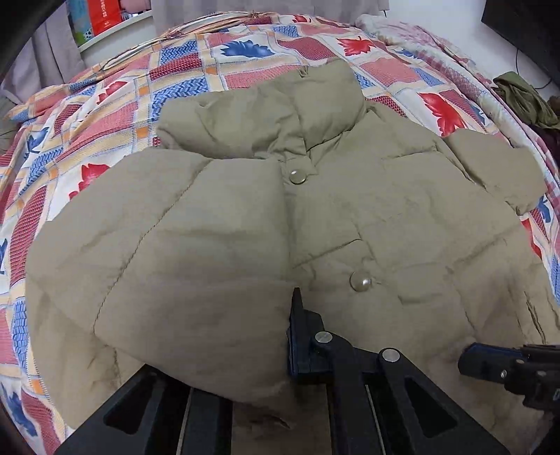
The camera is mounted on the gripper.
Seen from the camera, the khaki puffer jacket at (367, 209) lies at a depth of 165 mm.
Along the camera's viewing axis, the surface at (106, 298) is 60 mm out.
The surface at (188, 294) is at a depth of 66 mm.
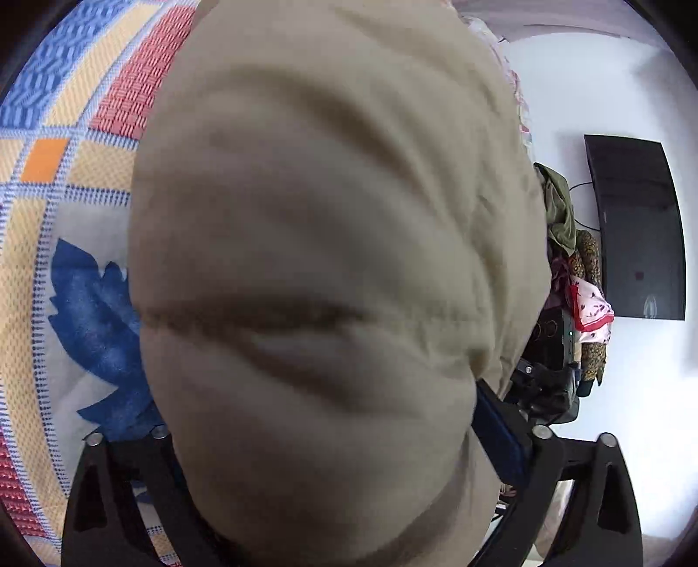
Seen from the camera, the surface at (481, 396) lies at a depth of 94 mm.
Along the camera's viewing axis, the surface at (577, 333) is 509 mm out.
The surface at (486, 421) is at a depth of 86 mm.
